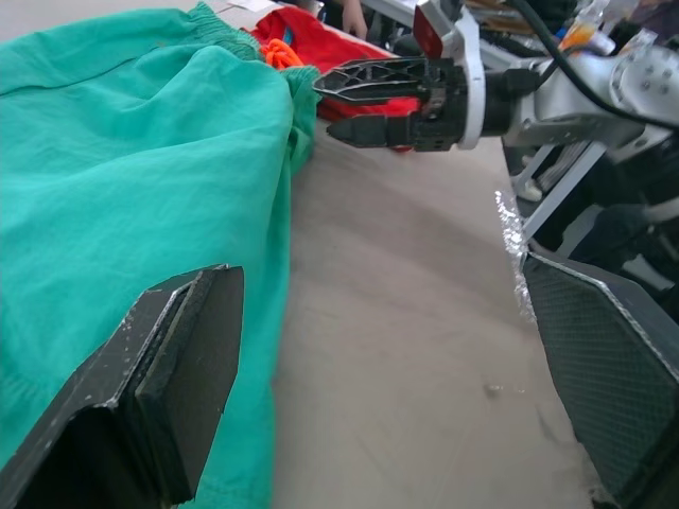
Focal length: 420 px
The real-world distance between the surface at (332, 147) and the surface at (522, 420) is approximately 10.0 in.
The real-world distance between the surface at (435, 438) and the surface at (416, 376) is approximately 1.2 in.
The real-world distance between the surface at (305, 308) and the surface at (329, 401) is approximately 2.1 in.
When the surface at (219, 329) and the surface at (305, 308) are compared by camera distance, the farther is the surface at (305, 308).
